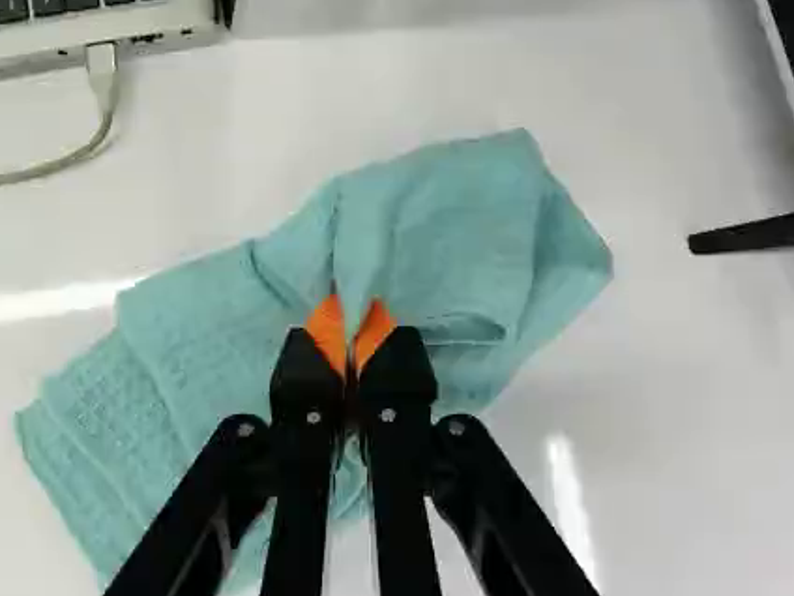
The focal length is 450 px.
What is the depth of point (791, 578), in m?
0.206
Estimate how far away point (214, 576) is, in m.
0.104
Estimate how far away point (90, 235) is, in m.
0.222
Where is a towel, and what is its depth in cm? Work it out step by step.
Position in the image: (461, 233)
Endpoints: (44, 486), (574, 205)
Apparent size = sqrt((574 - 44)^2 + (486 - 205)^2) = 600 px
Physical size ≈ 27.4 cm
Depth = focal length * physical size / apparent size = 450 * 27.4 / 600 = 20.6 cm
